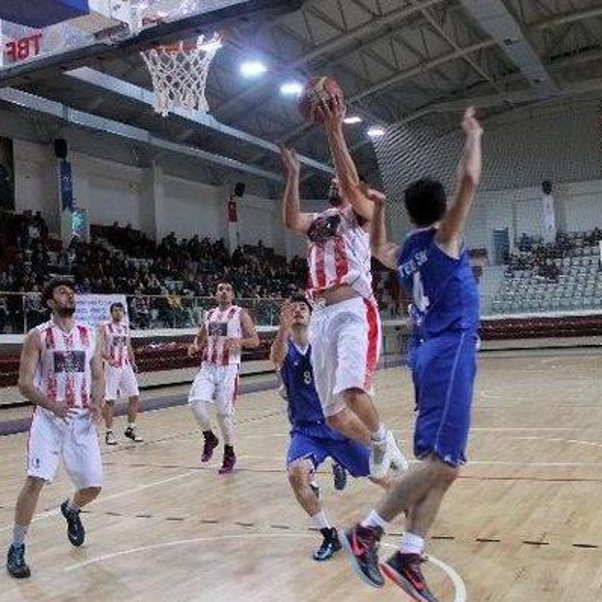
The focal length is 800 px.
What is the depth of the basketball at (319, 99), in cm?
395.9
